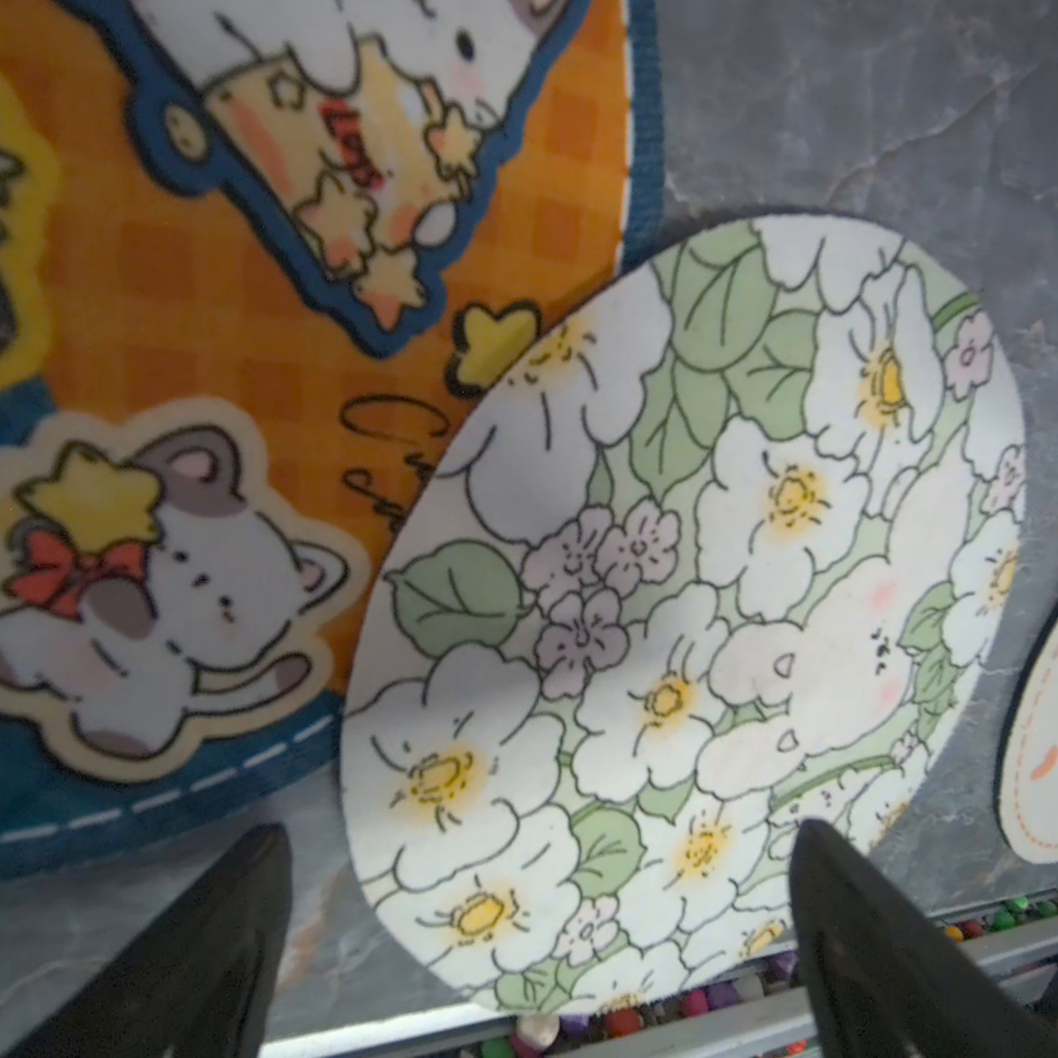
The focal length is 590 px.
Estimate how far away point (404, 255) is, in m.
0.081
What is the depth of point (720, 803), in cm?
14.8
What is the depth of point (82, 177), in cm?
6.7
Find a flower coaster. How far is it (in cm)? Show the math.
Pixel: (690, 589)
Edge pixels: (453, 986), (914, 246)
Span in the image = √((914 - 453)² + (986 - 246)²) = 872 px
Actual span ≈ 17.5 cm
Distance = focal length · actual span / span in the image = 590 · 17.5 / 872 = 11.8 cm
